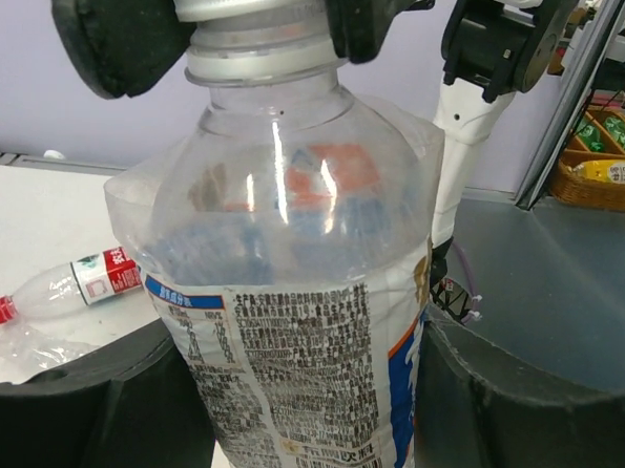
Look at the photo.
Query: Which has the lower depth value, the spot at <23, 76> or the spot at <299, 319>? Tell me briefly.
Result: The spot at <299, 319> is closer.
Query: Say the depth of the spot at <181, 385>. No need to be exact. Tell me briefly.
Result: About 96 millimeters from the camera.
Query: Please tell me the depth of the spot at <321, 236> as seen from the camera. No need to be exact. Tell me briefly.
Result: It's roughly 75 millimeters from the lens.
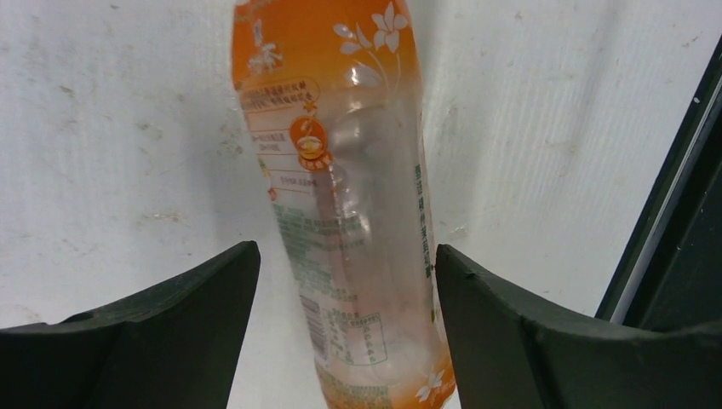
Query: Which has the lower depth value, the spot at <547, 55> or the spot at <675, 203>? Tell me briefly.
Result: The spot at <547, 55> is closer.
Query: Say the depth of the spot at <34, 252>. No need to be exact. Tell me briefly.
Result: About 165 millimeters from the camera.
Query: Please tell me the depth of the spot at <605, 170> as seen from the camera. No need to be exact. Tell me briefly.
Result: It's roughly 195 millimeters from the lens.
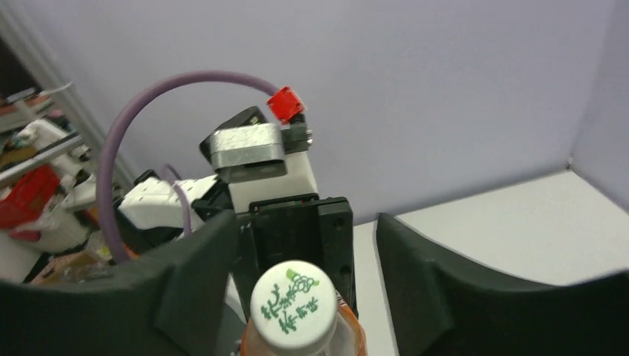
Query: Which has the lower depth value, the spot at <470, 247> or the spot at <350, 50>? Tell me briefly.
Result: The spot at <350, 50> is closer.
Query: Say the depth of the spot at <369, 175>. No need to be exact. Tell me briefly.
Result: About 783 millimeters from the camera.
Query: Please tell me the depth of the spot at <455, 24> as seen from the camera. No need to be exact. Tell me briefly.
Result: It's roughly 594 millimeters from the lens.
